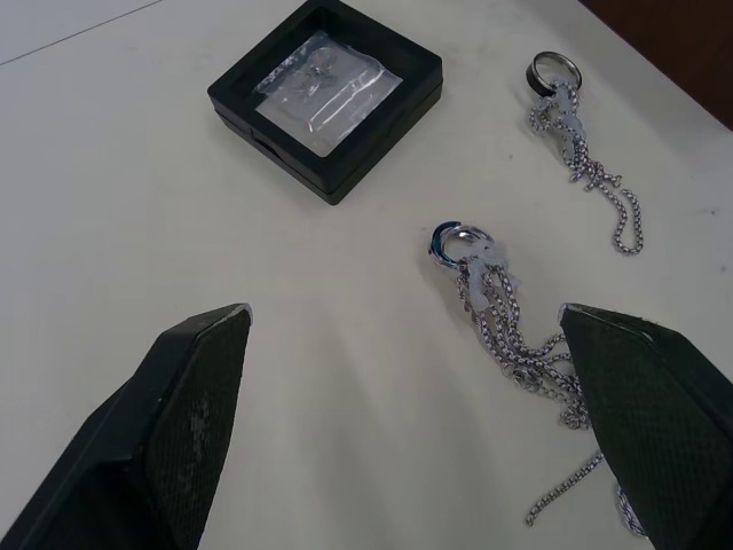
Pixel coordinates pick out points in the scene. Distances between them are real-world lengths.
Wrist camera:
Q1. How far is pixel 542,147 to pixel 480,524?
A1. The distance is about 13.4 centimeters.

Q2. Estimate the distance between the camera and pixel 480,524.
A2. Depth: 13.1 centimeters.

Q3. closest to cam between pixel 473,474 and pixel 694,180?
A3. Pixel 473,474 is closest.

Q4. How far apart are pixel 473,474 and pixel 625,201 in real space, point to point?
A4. About 10.9 centimeters.

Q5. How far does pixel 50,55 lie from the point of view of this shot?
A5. 22.6 centimeters or so.

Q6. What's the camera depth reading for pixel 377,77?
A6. Roughly 18.3 centimeters.

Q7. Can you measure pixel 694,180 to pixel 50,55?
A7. That's roughly 29.5 centimeters.

